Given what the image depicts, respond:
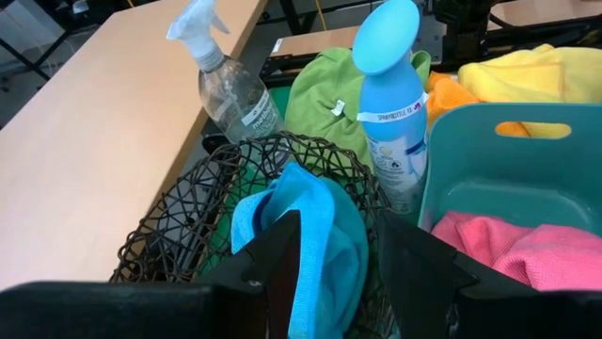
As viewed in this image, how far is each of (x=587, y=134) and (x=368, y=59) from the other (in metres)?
0.229

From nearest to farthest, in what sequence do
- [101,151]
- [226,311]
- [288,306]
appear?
1. [226,311]
2. [288,306]
3. [101,151]

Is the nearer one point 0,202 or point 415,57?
point 415,57

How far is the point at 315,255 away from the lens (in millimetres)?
257

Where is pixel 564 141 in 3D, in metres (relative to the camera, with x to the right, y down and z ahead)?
(0.258, -0.030, 0.297)

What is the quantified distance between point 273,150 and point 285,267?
0.340 metres

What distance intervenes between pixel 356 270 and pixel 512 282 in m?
0.270

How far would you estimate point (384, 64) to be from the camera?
0.221 meters

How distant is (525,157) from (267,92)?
31.7 centimetres

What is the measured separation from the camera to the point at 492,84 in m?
0.393

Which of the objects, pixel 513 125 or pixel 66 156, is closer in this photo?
pixel 513 125

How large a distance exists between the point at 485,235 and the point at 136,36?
1.203 metres

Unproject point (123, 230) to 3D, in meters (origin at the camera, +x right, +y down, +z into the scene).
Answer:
(-0.309, 0.099, 0.518)

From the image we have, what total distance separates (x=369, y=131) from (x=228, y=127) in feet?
0.685

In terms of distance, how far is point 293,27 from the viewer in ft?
6.818

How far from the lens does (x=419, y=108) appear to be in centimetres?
25.7

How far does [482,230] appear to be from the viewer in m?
0.308

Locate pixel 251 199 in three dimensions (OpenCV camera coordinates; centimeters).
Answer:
(-5.6, 2.8, 32.6)

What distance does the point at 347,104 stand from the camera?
0.498 m

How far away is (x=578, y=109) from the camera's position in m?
0.271

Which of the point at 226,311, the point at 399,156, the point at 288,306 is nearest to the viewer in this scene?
the point at 226,311

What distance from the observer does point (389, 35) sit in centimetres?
22.1

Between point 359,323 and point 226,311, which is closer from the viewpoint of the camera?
point 226,311
